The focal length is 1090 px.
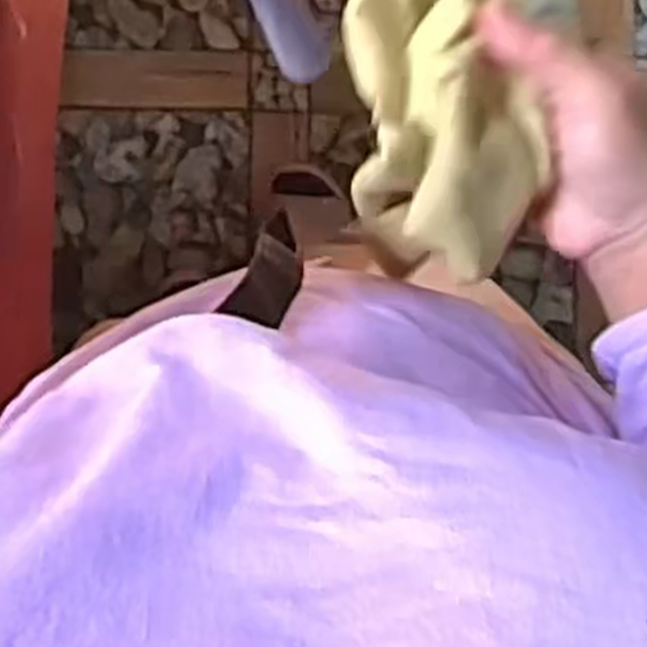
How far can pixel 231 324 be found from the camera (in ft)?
1.160

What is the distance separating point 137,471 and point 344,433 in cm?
5.7

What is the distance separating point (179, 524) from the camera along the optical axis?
11.39 inches

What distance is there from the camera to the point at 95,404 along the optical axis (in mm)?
350

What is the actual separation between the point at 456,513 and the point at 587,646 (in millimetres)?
44

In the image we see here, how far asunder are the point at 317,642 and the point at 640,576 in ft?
0.264

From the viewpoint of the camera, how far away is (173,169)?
1304 millimetres

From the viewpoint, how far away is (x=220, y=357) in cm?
34.3

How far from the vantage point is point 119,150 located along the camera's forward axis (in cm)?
129.5

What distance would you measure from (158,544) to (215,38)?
107.8cm

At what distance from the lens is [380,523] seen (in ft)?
0.949

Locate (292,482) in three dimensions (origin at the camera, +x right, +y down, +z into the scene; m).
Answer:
(-0.008, 0.042, 0.304)

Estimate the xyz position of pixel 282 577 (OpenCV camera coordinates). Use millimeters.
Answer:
(-10, 62, 281)

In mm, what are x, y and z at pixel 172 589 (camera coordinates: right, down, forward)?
(-37, 63, 276)

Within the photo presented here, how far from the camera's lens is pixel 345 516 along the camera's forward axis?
0.292 metres

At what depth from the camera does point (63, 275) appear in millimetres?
1312
